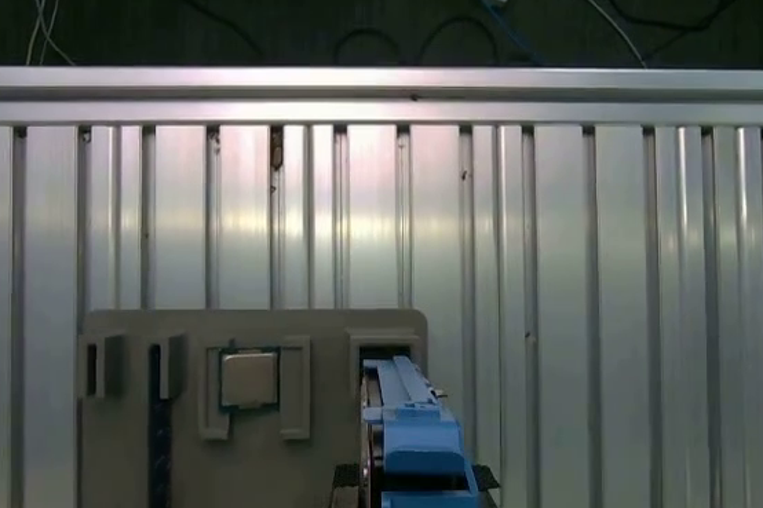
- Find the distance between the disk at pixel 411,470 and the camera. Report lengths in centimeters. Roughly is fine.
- 12 cm.
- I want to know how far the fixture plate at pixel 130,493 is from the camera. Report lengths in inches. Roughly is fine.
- 13 in.
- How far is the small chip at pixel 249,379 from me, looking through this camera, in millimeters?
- 321 mm.
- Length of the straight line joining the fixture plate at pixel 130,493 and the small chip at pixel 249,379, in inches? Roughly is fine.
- 4 in.
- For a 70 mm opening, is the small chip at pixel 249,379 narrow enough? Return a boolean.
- True
